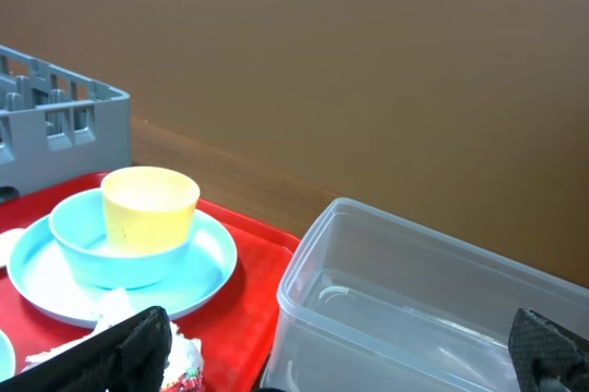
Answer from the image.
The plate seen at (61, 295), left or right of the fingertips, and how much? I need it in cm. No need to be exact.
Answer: 22 cm to the left
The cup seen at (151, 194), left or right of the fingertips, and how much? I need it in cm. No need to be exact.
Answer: 16 cm to the left
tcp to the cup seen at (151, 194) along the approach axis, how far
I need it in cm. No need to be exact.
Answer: 20 cm
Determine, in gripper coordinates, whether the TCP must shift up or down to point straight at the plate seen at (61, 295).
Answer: down
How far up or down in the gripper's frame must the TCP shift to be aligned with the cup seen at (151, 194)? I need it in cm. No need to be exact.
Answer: 5 cm down
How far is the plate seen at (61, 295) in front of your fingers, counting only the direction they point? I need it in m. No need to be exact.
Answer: 0.15 m
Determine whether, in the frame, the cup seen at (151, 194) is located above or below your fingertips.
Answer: above
